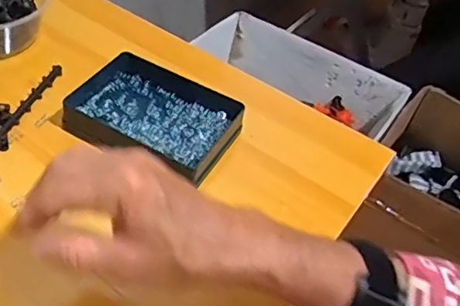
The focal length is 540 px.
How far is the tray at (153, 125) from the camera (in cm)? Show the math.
Opposite edges: (81, 84), (227, 149)
Real size ≈ 15.6 cm
Size in the image = √((227 − 81)² + (149 − 84)²) = 160 px
Distance from the camera = focal length × real size / size in the image = 540 × 15.6 / 160 = 52.6 cm
